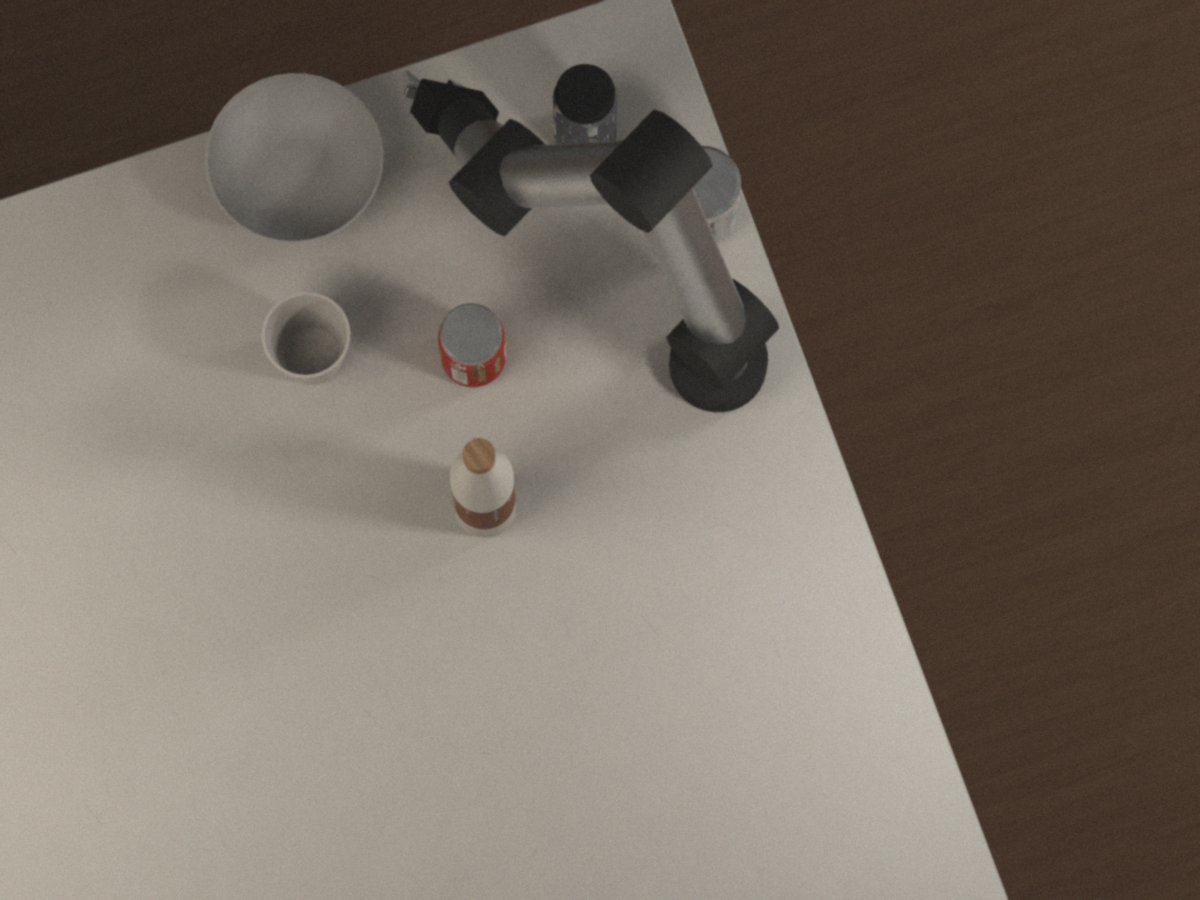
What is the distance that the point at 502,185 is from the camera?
10.827 ft

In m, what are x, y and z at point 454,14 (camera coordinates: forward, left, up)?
(4.503, 0.180, 0.540)

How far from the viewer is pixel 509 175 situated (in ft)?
10.799

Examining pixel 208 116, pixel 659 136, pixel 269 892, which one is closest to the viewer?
pixel 659 136

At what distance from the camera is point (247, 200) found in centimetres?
360.4

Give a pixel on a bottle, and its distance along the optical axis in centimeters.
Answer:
(483, 489), 337.9 centimeters

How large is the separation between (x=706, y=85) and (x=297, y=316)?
1072mm

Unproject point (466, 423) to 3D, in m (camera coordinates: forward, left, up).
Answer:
(3.566, 0.131, 0.026)

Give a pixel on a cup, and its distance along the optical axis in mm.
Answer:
(306,337), 3581 mm

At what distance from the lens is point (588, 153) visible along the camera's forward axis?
10.545ft

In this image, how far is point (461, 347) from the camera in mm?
3486

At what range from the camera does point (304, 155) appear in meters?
3.624

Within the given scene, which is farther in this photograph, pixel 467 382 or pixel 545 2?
pixel 545 2

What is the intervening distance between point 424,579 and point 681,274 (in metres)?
0.442

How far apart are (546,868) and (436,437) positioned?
43.7 cm

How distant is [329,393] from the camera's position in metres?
3.572

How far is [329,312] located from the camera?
353.5cm

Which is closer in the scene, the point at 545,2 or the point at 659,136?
the point at 659,136

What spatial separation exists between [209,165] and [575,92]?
0.374 meters
